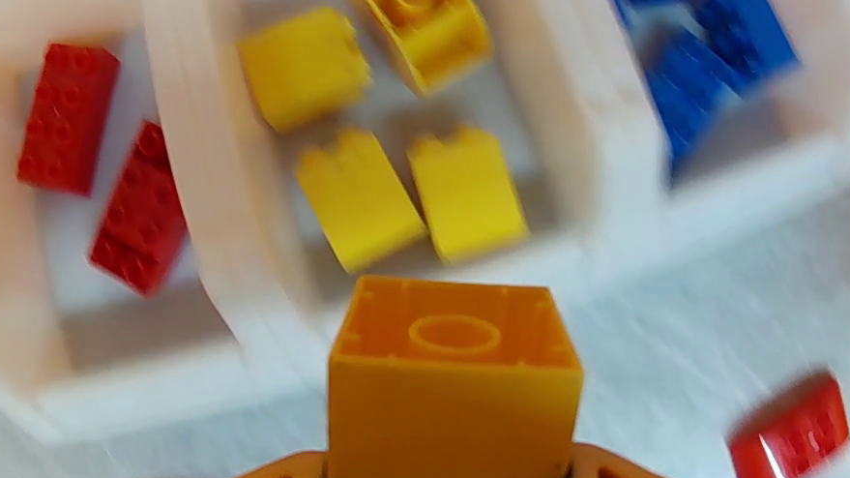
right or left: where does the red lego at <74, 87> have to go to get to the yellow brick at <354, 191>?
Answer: Right
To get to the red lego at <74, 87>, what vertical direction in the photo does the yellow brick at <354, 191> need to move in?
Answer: Up
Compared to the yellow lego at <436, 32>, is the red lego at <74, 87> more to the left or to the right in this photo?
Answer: Left
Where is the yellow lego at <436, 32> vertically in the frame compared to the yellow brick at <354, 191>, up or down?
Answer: Up
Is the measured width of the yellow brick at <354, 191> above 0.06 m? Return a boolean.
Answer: False
